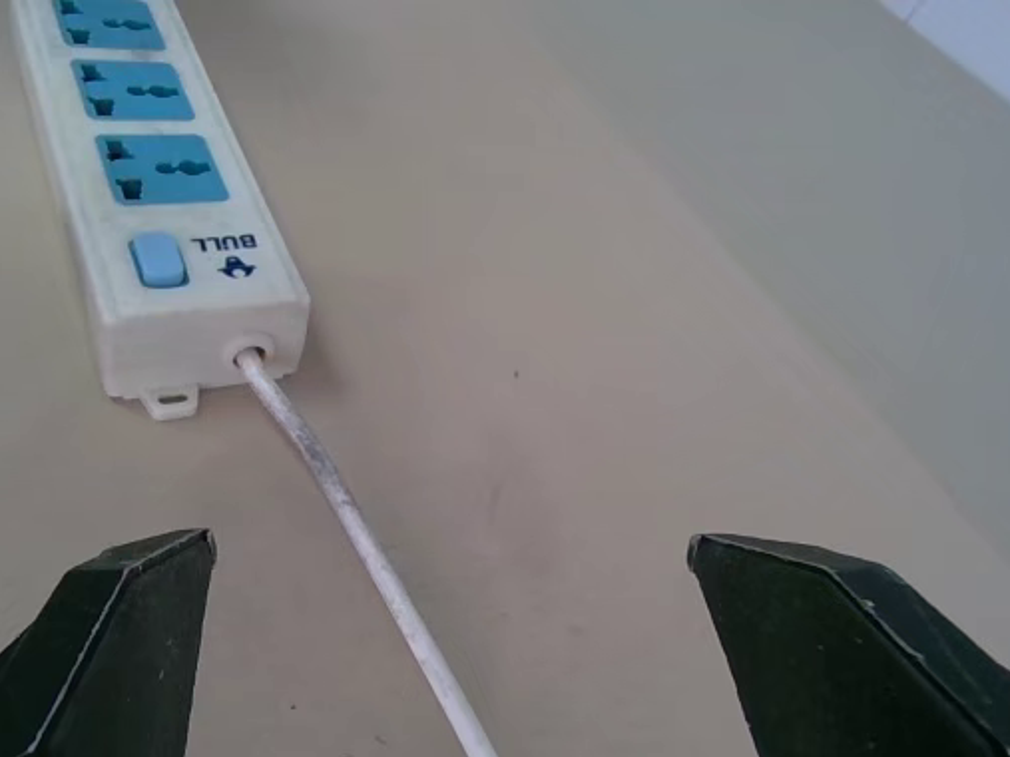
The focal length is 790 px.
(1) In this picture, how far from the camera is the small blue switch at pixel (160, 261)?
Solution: 20.8cm.
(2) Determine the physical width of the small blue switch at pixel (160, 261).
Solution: 1.3cm.
